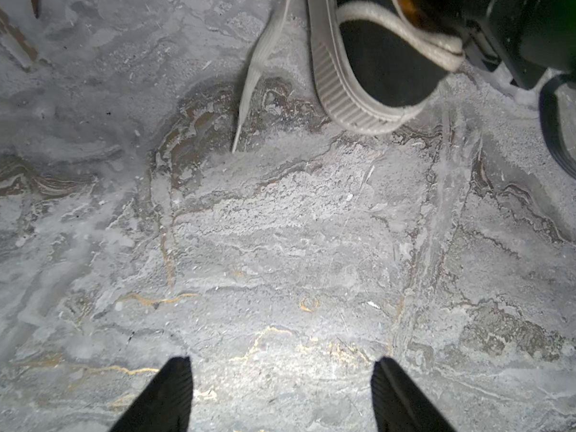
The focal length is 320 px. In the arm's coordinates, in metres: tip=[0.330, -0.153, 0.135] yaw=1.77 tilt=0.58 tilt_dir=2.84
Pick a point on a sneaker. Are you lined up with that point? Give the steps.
Sneaker: pixel (381, 62)
Going straight down, the gripper lands at: (228, 285)
Error right in the image ≈ 0.095 m
Error up in the image ≈ 0.137 m
Image right, in the arm's axes = (cos(yaw), sin(yaw)) = (cos(1.77), sin(1.77)) = (-0.198, 0.980)
Image up, in the arm's axes = (-sin(yaw), cos(yaw)) = (-0.980, -0.198)
Move = error right × image right + error up × image up = 0.095 × (-0.198, 0.980) + 0.137 × (-0.980, -0.198) = (-0.153, 0.066) m
Goal = tip + move = (0.330, -0.153) + (-0.153, 0.066) = (0.177, -0.087) m
Distance to move = √((-0.153)² + 0.066²) = 0.167 m
Lined up (within 0.02 m)? 0.167 ≥ 0.02, so no
